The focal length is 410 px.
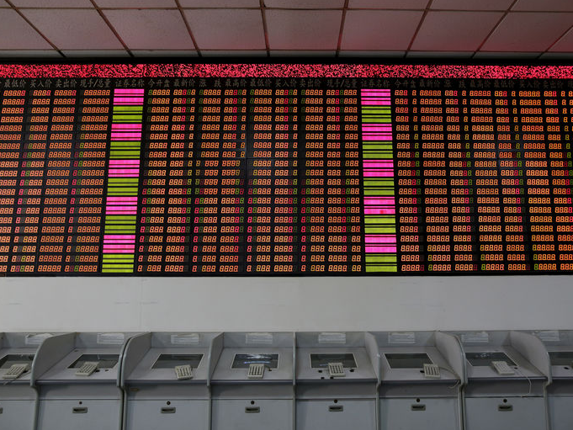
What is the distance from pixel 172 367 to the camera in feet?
10.1

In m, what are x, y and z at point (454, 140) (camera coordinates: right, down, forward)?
(1.47, -0.65, 3.46)

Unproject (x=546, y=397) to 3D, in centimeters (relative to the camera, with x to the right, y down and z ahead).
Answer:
(187, 131, 284)

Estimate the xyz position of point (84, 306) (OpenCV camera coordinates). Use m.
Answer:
(-1.67, 0.76, 3.44)

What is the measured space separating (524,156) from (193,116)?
9.49 feet

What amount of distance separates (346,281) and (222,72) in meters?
2.13

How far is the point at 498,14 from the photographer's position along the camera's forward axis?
302 cm

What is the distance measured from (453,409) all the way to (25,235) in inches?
143

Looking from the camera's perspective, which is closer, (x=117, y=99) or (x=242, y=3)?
(x=242, y=3)

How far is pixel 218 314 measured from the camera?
341 cm

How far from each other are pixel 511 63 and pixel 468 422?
3.05 m

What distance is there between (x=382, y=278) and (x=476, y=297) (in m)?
0.81

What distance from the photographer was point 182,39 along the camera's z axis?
3.41 m

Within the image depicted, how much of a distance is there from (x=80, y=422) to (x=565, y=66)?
4.91 m

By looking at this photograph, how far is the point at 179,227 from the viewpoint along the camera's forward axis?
3.44 metres

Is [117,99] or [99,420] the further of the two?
[117,99]

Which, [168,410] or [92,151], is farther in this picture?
[92,151]

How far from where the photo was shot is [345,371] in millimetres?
2941

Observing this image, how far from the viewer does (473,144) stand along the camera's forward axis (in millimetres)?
3448

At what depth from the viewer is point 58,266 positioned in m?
3.44

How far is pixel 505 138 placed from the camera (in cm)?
345
